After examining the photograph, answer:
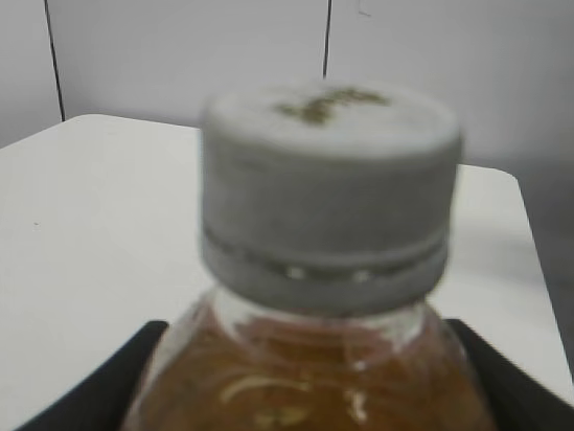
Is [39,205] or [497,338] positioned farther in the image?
[39,205]

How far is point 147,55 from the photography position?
0.656 meters

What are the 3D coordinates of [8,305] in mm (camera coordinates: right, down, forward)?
(-185, 60, 348)

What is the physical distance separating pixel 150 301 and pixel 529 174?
479 millimetres

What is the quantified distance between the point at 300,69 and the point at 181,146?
175 millimetres

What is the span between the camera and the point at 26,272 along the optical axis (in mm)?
383

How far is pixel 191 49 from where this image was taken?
2.106 feet

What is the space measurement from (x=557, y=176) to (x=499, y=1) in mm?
214

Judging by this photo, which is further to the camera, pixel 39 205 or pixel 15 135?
pixel 15 135

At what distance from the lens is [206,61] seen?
646 mm

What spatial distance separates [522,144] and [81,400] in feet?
2.029

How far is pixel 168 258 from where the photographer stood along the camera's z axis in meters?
0.406

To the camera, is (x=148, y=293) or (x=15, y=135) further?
(x=15, y=135)

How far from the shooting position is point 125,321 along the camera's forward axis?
33.9 cm

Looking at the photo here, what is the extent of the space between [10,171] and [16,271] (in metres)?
0.199

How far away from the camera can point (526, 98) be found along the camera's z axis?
583 mm

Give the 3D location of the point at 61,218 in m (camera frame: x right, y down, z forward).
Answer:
(-0.199, 0.002, 0.458)

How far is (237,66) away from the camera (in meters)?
0.645

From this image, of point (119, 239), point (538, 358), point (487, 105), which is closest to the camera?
point (538, 358)

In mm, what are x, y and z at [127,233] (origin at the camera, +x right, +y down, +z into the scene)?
(-136, 15, 440)

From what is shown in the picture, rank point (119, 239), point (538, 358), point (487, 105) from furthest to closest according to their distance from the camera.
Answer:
point (487, 105)
point (119, 239)
point (538, 358)

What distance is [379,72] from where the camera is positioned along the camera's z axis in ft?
2.036

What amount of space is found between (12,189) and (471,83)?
0.504 metres
